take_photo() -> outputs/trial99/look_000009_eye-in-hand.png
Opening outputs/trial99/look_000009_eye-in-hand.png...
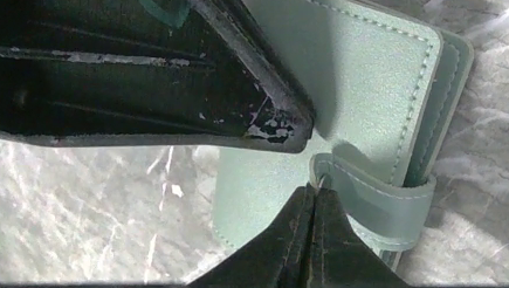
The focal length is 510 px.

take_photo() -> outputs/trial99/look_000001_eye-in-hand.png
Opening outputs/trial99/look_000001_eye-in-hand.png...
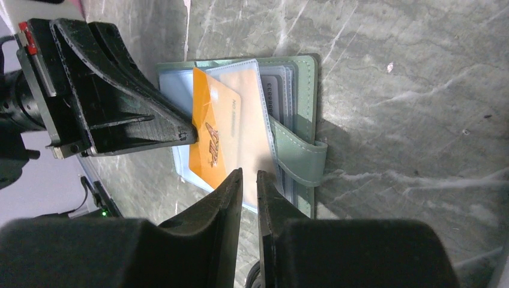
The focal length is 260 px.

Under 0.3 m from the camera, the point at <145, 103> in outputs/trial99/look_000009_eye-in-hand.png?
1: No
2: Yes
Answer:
2
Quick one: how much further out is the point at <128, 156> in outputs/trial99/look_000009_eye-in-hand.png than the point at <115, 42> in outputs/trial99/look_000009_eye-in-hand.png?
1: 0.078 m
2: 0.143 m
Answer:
2
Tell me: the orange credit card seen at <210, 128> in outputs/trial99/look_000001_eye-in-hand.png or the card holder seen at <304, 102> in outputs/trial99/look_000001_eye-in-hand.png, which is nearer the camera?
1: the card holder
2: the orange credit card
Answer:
1
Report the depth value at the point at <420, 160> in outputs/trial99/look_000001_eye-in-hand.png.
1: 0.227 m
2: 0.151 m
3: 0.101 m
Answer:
3
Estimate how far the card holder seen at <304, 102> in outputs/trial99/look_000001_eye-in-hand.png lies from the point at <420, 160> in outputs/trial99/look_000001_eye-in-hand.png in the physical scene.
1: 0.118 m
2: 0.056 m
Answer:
2
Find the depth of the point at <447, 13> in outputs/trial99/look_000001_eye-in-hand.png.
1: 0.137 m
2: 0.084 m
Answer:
2
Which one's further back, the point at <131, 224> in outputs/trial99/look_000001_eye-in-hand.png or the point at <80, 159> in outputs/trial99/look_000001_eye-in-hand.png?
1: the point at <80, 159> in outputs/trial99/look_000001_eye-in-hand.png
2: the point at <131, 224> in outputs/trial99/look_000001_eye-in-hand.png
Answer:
1
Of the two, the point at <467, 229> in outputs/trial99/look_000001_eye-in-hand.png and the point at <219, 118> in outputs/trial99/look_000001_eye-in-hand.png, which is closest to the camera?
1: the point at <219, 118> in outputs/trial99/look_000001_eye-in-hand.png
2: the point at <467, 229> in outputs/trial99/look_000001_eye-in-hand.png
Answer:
2
